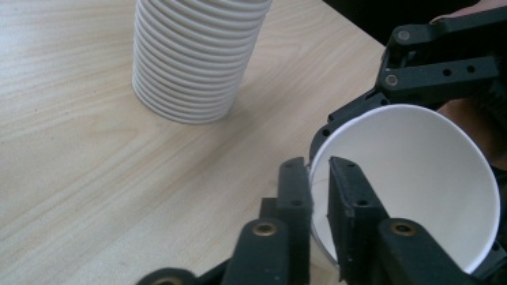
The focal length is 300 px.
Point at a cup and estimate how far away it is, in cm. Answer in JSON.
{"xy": [195, 36], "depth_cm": 16.1}
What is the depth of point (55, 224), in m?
0.14
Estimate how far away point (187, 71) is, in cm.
17.7
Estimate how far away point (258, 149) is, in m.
0.22
